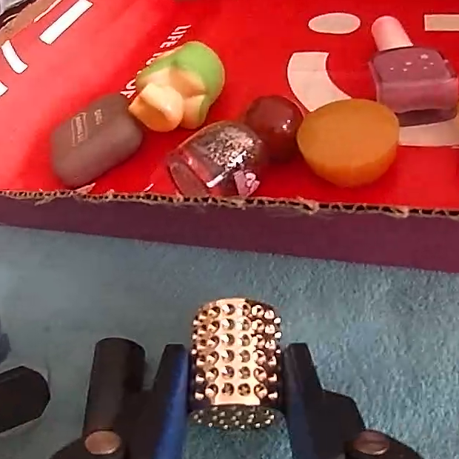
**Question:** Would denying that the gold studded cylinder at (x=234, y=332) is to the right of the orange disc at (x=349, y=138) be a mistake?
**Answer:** no

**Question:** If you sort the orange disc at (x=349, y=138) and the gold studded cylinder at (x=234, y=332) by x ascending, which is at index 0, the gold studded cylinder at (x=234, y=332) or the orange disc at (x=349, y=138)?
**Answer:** the gold studded cylinder

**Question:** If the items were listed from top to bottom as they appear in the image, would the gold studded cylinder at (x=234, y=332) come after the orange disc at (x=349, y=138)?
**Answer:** yes

